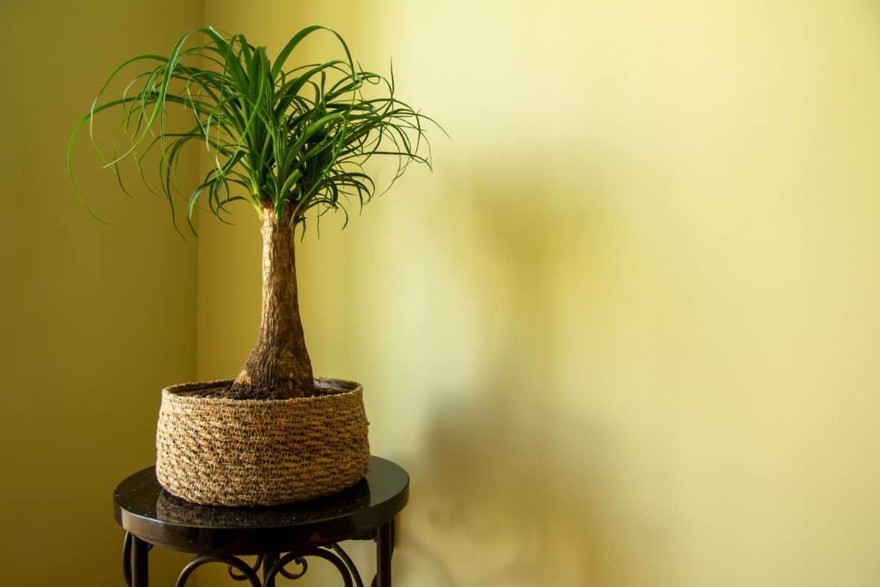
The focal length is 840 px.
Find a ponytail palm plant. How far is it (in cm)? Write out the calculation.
Location: (262, 158)
Edges: (212, 29), (312, 388)
Span in the image = sqrt((312 - 212)**2 + (388 - 29)**2) = 373 px
Physical span ~ 46.8 cm
Distance = focal length * physical span / span in the image = 840 * 46.8 / 373 = 105.4 cm
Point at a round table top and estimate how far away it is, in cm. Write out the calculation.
Location: (261, 520)
Edges: (119, 523), (404, 504)
Span in the image = sqrt((404 - 119)**2 + (523 - 504)**2) = 286 px
Physical span ~ 32.1 cm
Distance = focal length * physical span / span in the image = 840 * 32.1 / 286 = 94.3 cm
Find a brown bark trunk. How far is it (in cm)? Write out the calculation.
Location: (278, 325)
Edges: (274, 398), (285, 214)
Span in the image = sqrt((285 - 274)**2 + (398 - 214)**2) = 184 px
Physical span ~ 23.1 cm
Distance = focal length * physical span / span in the image = 840 * 23.1 / 184 = 105.5 cm
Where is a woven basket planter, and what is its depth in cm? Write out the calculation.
Location: (259, 444)
Edges: (155, 449), (367, 440)
Span in the image = sqrt((367 - 155)**2 + (449 - 440)**2) = 212 px
Physical span ~ 24.3 cm
Distance = focal length * physical span / span in the image = 840 * 24.3 / 212 = 96.3 cm
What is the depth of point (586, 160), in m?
1.122
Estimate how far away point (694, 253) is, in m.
1.037
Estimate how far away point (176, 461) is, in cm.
98.2
